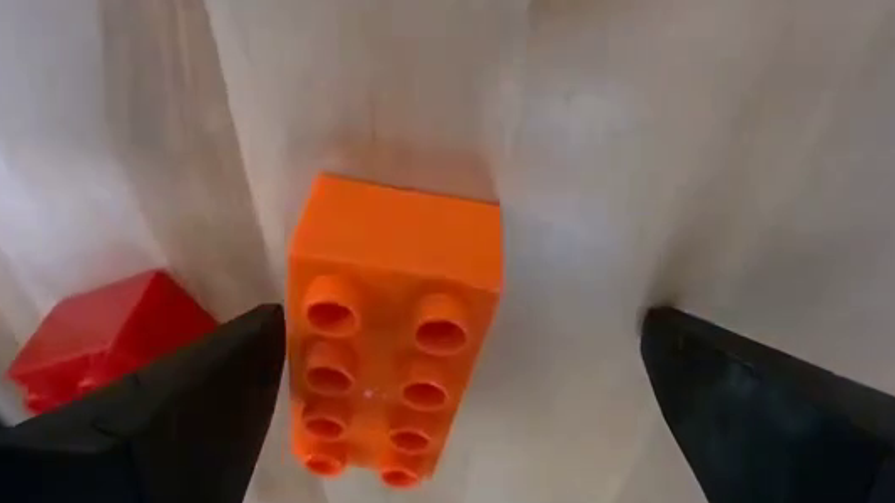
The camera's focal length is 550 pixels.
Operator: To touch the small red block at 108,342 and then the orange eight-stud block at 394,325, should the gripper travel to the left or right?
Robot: right
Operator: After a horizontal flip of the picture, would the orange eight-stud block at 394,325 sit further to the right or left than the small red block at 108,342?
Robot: left
